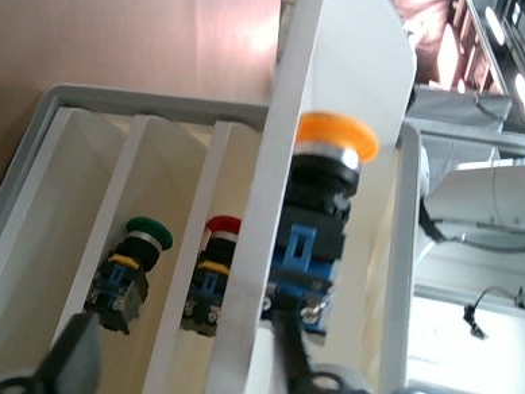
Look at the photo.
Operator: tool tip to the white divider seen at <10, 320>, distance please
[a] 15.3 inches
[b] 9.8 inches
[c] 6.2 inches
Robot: b
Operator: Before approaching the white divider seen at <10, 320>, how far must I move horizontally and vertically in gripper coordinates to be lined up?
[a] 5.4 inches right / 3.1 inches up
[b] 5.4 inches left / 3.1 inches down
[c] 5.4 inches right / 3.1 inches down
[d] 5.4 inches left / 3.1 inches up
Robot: b
